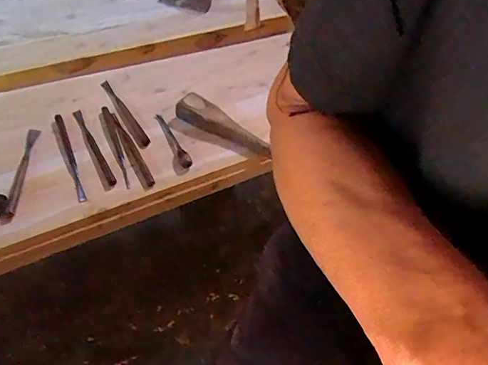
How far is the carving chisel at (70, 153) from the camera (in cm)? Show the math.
Edges: (55, 115), (82, 202)
Real size ≈ 20.3 cm
Apparent size = √((82 − 55)² + (202 − 115)²) = 91 px
Focal length ≈ 440 px
Distance from the camera = focal length × real size / apparent size = 440 × 20.3 / 91 = 98.2 cm
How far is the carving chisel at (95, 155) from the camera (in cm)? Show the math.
Edges: (74, 111), (112, 188)
Real size ≈ 19.2 cm
Apparent size = √((112 − 74)² + (188 − 111)²) = 86 px
Distance from the camera = focal length × real size / apparent size = 440 × 19.2 / 86 = 98.2 cm
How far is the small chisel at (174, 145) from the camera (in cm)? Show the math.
Edges: (160, 114), (188, 169)
Real size ≈ 13.8 cm
Apparent size = √((188 − 160)² + (169 − 114)²) = 62 px
Distance from the camera = focal length × real size / apparent size = 440 × 13.8 / 62 = 97.9 cm
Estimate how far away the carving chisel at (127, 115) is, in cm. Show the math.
Edges: (101, 82), (147, 147)
Real size ≈ 19.5 cm
Apparent size = √((147 − 101)² + (147 − 82)²) = 80 px
Distance from the camera = focal length × real size / apparent size = 440 × 19.5 / 80 = 107.2 cm
